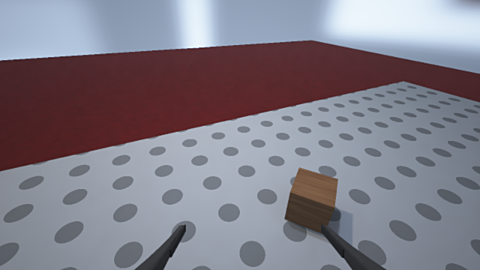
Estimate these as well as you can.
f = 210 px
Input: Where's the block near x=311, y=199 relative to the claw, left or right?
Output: right
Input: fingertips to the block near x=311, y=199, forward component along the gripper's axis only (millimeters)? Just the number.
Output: 40
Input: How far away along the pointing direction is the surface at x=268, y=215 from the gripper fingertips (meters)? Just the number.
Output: 0.07
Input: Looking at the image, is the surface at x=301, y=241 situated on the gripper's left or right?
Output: right
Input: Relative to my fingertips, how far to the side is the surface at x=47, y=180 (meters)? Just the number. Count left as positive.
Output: +0.24
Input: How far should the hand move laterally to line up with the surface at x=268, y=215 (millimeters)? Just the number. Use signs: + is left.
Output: -20
